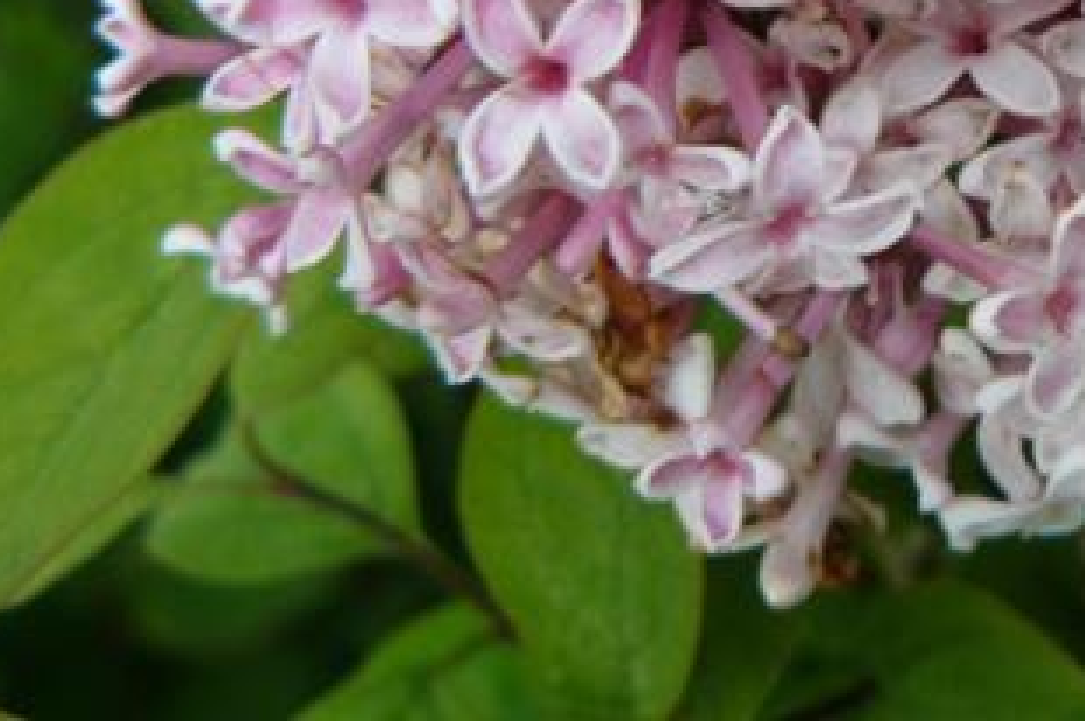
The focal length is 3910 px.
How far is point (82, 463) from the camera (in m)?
0.188
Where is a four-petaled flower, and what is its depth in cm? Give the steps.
Position in the image: (792, 218)
Edges: (656, 278), (904, 187)
Apparent span = √((904 − 656)² + (278 − 187)²) = 264 px
Physical span ≈ 1.2 cm
Depth = focal length × physical span ÷ apparent span = 3910 × 1.2 ÷ 264 = 17.8 cm
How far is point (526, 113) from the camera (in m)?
0.173
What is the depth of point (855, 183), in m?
0.177
